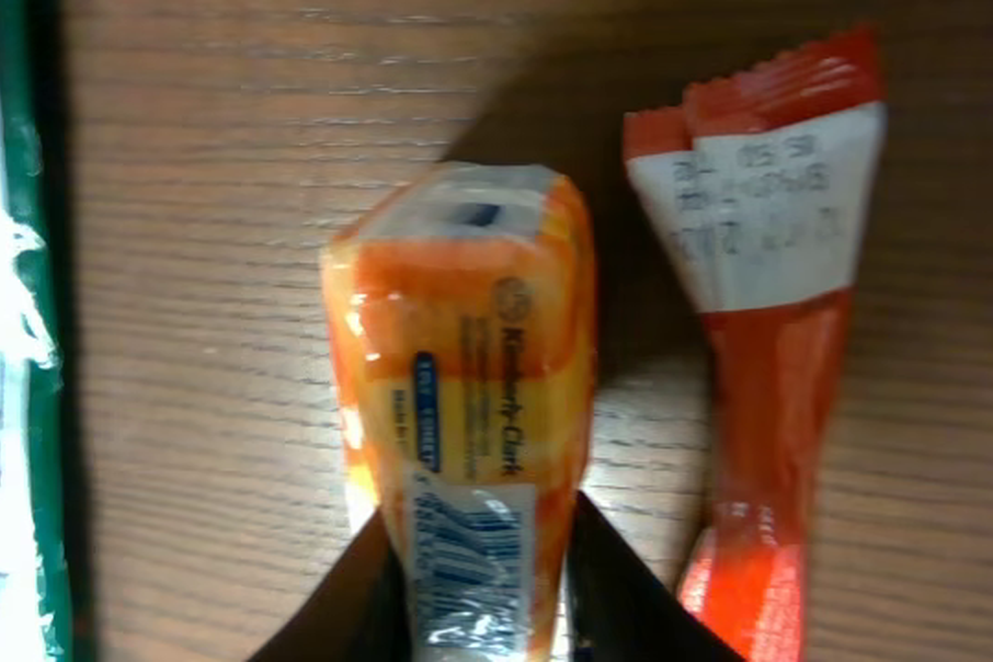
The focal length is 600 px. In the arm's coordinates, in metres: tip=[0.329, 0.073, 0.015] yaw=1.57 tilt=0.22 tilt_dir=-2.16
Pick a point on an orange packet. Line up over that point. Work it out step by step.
Orange packet: pixel (458, 274)
Where the gripper would land: (469, 547)
Error right in the picture ~ 0.002 m
Error up in the picture ~ 0.048 m
Picture right, in the arm's axes = (cos(yaw), sin(yaw)) = (cos(1.57), sin(1.57)) = (0.001, 1.000)
Picture up, in the arm's axes = (-sin(yaw), cos(yaw)) = (-1.000, 0.001)
Move = error right * picture right + error up * picture up = 0.002 * (0.001, 1.000) + 0.048 * (-1.000, 0.001) = (-0.048, 0.002) m
Target = tip + move = (0.329, 0.073) + (-0.048, 0.002) = (0.281, 0.075) m
Length of the move = sqrt((-0.048)**2 + 0.002**2) = 0.048 m
Lined up before the move (within 0.02 m)? 0.048 >= 0.02, so no
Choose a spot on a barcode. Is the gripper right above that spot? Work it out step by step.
Barcode: pixel (469, 521)
Where the gripper would land: (469, 547)
Error right in the picture ~ 0.004 m
Error up in the picture ~ 0.018 m
Picture right, in the arm's axes = (cos(yaw), sin(yaw)) = (cos(1.57), sin(1.57)) = (0.001, 1.000)
Picture up, in the arm's axes = (-sin(yaw), cos(yaw)) = (-1.000, 0.001)
Move = error right * picture right + error up * picture up = 0.004 * (0.001, 1.000) + 0.018 * (-1.000, 0.001) = (-0.018, 0.004) m
Target = tip + move = (0.329, 0.073) + (-0.018, 0.004) = (0.311, 0.077) m
Length of the move = sqrt((-0.018)**2 + 0.004**2) = 0.018 m
Lined up (within 0.02 m)? 0.018 < 0.02, so yes
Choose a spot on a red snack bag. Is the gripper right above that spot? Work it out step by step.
Red snack bag: pixel (753, 162)
Where the gripper would land: (469, 547)
Error right in the picture ~ 0.037 m
Error up in the picture ~ 0.059 m
Picture right, in the arm's axes = (cos(yaw), sin(yaw)) = (cos(1.57), sin(1.57)) = (0.001, 1.000)
Picture up, in the arm's axes = (-sin(yaw), cos(yaw)) = (-1.000, 0.001)
Move = error right * picture right + error up * picture up = 0.037 * (0.001, 1.000) + 0.059 * (-1.000, 0.001) = (-0.059, 0.037) m
Target = tip + move = (0.329, 0.073) + (-0.059, 0.037) = (0.270, 0.110) m
Length of the move = sqrt((-0.059)**2 + 0.037**2) = 0.070 m
Lined up (within 0.02 m)? 0.070 >= 0.02, so no
